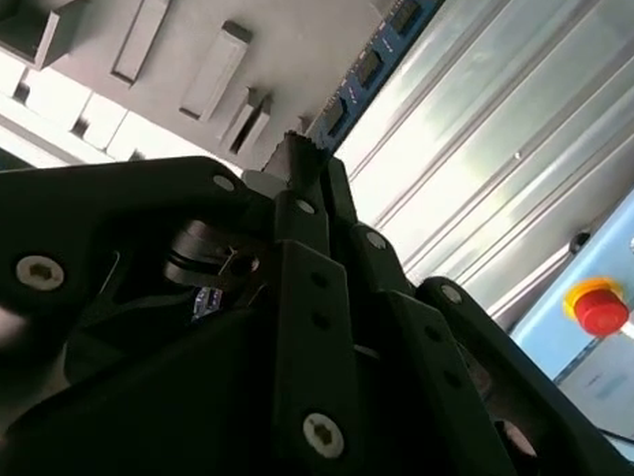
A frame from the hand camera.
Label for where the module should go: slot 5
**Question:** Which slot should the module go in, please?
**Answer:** Slot 5

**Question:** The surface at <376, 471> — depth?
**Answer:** Roughly 7.6 cm from the viewpoint.

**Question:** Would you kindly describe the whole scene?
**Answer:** A black gripper fills the lower part of the view, with its tips next to a blue circuit board carrying dark chips. Behind it are a grey surface with raised grey fittings and a shiny, grooved metal surface. A red button with a yellow base sits on a light blue surface at the right.

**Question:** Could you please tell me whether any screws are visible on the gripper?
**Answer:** Yes, several screws are visible on the gripper.

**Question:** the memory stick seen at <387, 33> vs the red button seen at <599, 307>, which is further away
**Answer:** The red button, by depth.

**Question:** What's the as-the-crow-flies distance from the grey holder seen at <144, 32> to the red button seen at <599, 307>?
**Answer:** It comes to 31.6 cm.

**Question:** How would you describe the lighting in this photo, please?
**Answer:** Uneven, with bright glare and dark shadows.

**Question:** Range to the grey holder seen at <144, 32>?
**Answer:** It's about 28.1 cm away.

